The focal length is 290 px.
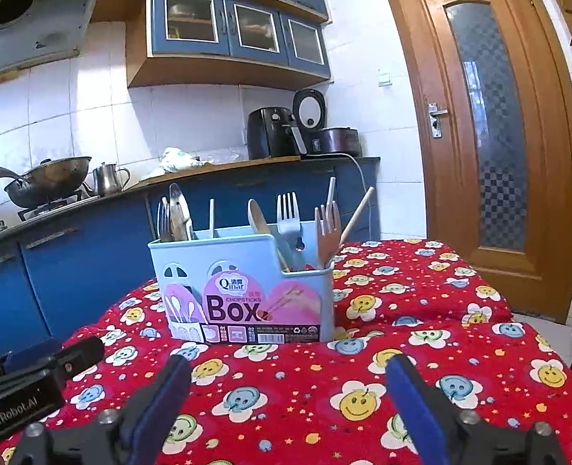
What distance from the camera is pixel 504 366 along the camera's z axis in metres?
0.162

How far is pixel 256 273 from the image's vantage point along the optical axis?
0.850 ft

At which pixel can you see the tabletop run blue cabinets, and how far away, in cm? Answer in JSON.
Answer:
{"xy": [88, 254], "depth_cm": 61.9}

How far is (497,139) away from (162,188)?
4.578ft

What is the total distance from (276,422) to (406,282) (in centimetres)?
26.0

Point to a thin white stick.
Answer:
(211,216)

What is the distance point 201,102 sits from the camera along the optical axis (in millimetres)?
1364

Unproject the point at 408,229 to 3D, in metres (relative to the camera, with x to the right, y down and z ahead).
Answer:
(0.683, -0.032, 1.521)

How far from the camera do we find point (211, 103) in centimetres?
139.8

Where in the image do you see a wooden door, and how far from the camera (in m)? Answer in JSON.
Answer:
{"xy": [494, 132], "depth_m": 1.044}

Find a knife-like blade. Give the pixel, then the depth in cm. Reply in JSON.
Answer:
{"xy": [177, 214], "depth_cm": 33.4}

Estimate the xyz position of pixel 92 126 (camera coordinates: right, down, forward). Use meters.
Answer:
(-0.826, -0.498, 0.999)

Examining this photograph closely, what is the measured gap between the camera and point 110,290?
0.662m

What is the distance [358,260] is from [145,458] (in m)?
0.443

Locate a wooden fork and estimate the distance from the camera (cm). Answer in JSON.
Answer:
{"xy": [328, 231], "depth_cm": 22.9}

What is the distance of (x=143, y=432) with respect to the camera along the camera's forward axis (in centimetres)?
5.7

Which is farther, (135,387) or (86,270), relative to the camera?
(86,270)

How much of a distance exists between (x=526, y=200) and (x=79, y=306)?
174.8 cm

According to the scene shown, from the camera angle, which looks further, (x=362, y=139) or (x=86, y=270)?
(x=362, y=139)

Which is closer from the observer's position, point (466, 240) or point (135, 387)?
point (135, 387)

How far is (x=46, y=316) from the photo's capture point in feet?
1.730

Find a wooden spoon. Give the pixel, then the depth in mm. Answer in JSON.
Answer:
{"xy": [259, 224], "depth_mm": 297}

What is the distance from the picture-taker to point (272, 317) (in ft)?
0.871
